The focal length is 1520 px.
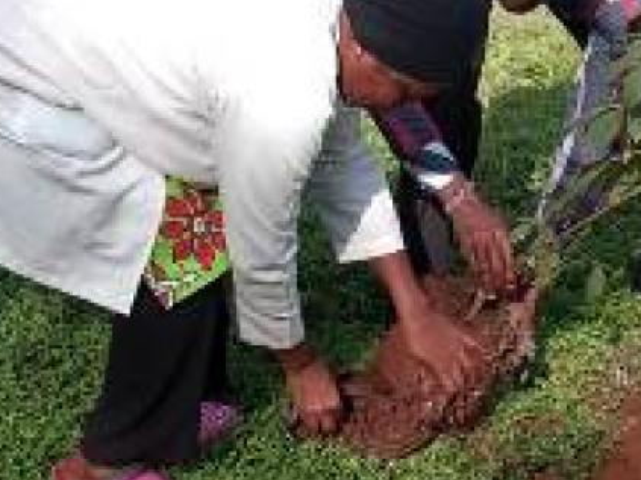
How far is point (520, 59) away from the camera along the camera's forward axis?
6.37 m

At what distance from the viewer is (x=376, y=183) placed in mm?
3168

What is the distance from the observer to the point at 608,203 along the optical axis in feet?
11.7

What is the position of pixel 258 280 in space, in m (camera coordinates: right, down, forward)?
(-0.12, 0.08, 2.87)

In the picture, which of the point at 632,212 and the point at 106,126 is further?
the point at 632,212

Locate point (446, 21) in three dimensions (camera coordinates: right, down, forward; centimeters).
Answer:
(21, -36, 253)

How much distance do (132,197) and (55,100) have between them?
0.77 feet

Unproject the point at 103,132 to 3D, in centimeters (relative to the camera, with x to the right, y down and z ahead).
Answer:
(-41, -20, 286)

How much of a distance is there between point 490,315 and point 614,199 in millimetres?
398

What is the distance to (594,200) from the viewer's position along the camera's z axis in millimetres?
3697

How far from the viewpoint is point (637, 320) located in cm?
416

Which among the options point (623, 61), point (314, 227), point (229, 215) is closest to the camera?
point (229, 215)

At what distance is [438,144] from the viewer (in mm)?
3463

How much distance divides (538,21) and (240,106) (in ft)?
14.9

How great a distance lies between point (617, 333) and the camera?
161 inches

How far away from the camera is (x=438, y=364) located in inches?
130

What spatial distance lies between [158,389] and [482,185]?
86.4 inches

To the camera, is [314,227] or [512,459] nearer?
[512,459]

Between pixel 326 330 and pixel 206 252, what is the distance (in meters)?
1.22

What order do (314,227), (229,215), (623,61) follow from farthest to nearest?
(314,227) > (623,61) > (229,215)

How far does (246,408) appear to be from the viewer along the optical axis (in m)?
3.78

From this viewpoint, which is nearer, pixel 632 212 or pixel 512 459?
pixel 512 459

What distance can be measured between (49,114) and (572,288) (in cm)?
202
